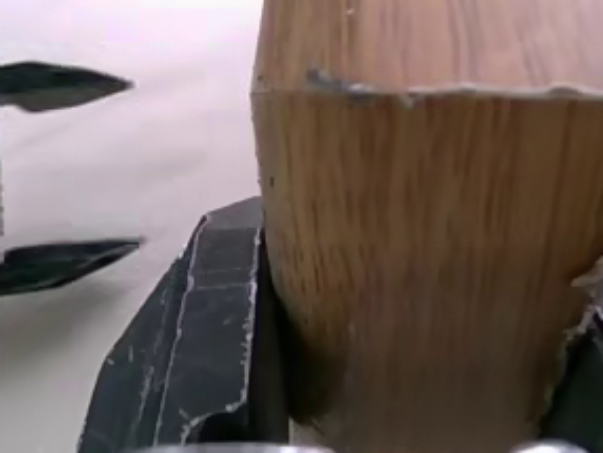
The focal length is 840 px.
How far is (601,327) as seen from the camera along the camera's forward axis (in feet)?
0.229

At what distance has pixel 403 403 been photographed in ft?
0.248

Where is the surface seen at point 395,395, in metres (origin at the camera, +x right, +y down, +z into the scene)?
(0.008, 0.015, 0.074)

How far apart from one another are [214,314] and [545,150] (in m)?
0.030

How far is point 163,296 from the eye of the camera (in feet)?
0.247

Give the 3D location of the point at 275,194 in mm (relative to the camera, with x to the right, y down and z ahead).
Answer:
(-2, -3, 65)

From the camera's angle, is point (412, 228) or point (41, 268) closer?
point (412, 228)

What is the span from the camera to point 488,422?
7.8 cm

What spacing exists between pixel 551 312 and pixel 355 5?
28 millimetres

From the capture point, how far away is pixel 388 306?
0.217 feet

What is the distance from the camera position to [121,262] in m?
0.349

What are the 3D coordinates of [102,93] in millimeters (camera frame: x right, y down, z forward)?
(-84, -57, 356)

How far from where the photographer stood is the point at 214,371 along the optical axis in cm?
6.4

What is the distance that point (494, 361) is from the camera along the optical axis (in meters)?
0.070

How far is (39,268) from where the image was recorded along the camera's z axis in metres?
0.326

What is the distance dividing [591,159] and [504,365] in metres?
0.022

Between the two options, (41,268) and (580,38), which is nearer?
(580,38)
